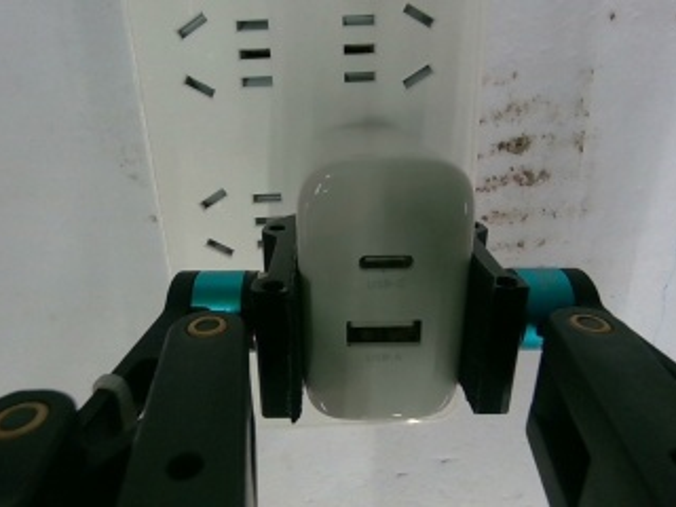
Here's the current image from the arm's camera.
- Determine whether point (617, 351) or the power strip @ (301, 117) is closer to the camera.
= point (617, 351)
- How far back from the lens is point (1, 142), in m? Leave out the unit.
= 0.141
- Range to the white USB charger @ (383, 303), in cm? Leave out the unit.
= 8.7
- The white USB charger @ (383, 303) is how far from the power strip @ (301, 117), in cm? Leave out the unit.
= 5.5
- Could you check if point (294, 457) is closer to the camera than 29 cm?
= yes
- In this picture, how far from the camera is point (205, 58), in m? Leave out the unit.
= 0.110
